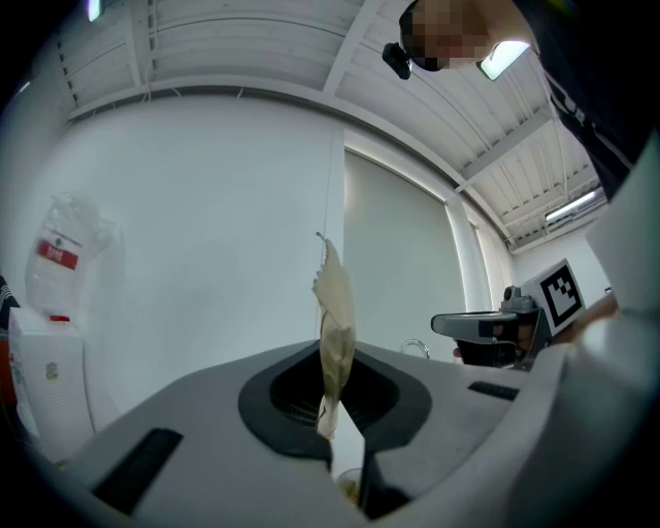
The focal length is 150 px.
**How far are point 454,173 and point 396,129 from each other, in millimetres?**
992 mm

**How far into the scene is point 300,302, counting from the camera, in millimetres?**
547 mm

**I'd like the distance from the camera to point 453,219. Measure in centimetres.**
169.3 cm

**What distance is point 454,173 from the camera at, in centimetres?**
149.6 cm

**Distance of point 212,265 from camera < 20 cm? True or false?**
False

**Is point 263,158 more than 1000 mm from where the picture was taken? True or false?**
False

